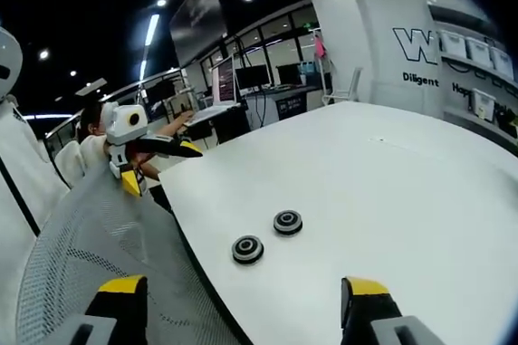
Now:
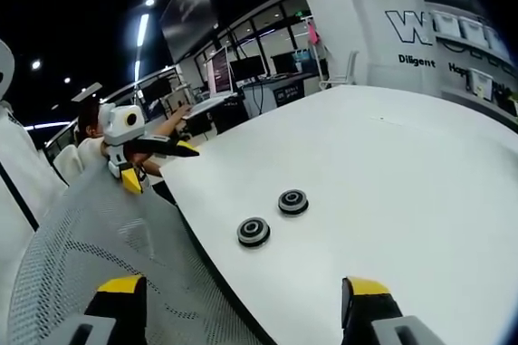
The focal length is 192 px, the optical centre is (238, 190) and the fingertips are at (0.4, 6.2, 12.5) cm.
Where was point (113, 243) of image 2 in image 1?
[112, 251]
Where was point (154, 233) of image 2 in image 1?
[149, 238]
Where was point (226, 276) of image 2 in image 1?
[219, 291]
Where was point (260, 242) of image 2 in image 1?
[254, 260]
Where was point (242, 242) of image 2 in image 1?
[236, 258]
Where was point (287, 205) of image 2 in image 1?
[282, 225]
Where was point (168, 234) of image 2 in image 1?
[164, 243]
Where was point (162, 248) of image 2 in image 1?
[156, 254]
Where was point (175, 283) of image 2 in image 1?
[168, 290]
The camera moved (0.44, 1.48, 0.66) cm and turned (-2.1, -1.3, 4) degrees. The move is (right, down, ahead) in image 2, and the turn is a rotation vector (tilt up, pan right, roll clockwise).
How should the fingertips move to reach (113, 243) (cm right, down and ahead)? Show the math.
In image 1: (112, 251)
Lens distortion: too large to triangulate
Estimated depth ≈ 19.2 cm
Right of the camera ≈ -15.2 cm
Down from the camera ≈ 6.4 cm
From the fingertips = (right, down, depth) - fingertips = (-15.2, 6.4, 19.2) - (0.4, 6.2, 12.5) = (-15.6, 0.2, 6.7) cm
Would the fingertips close on that exact spot? no
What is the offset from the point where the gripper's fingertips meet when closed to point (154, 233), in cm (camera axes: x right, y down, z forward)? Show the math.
In image 1: (149, 238)
Lens distortion: too large to triangulate
Estimated depth ≈ 27.7 cm
Right of the camera ≈ -13.2 cm
Down from the camera ≈ 6.7 cm
From the fingertips = (right, down, depth) - fingertips = (-13.2, 6.7, 27.7) - (0.4, 6.2, 12.5) = (-13.6, 0.5, 15.2) cm
Would the fingertips close on that exact spot? no
